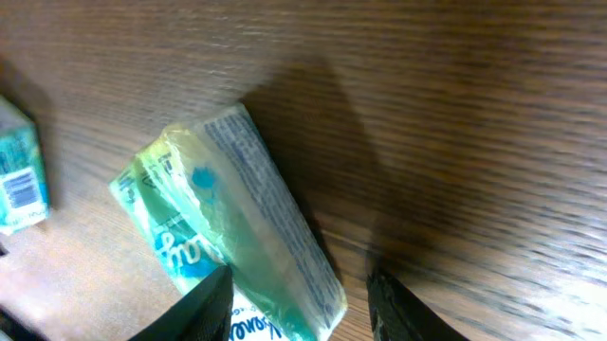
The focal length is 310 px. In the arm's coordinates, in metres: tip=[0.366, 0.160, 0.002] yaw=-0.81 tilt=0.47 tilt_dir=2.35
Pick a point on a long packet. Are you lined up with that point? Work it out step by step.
Long packet: pixel (199, 188)
Where the gripper would land: (300, 282)
Gap right in the image ≈ -0.021 m
Gap up in the image ≈ 0.034 m
Image right, in the arm's axes = (cos(yaw), sin(yaw)) = (cos(-0.81), sin(-0.81)) = (0.689, -0.724)
Image up, in the arm's axes = (-sin(yaw), cos(yaw)) = (0.724, 0.689)
Move = gap right · image right + gap up · image up = -0.021 · (0.689, -0.724) + 0.034 · (0.724, 0.689) = (0.010, 0.039) m
New position = tip + move = (0.366, 0.160) + (0.010, 0.039) = (0.376, 0.199) m
Distance to move = √(0.010² + 0.039²) = 0.040 m
Lined up (within 0.02 m)? 0.040 ≥ 0.02, so no
